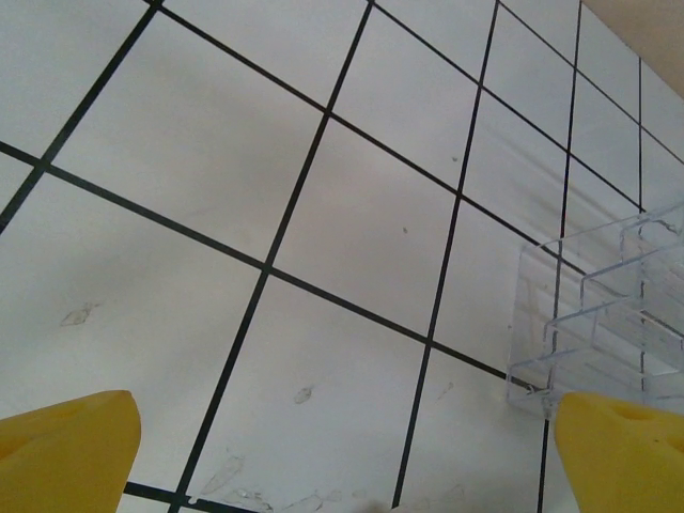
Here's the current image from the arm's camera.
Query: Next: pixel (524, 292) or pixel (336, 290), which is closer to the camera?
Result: pixel (336, 290)
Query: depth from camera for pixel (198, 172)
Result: 19.5 centimetres
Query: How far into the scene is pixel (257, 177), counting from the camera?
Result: 20.9 centimetres
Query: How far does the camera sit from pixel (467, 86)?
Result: 30.5 centimetres
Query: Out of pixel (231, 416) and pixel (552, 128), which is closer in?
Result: pixel (231, 416)
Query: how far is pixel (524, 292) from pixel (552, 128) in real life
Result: 15.2 centimetres
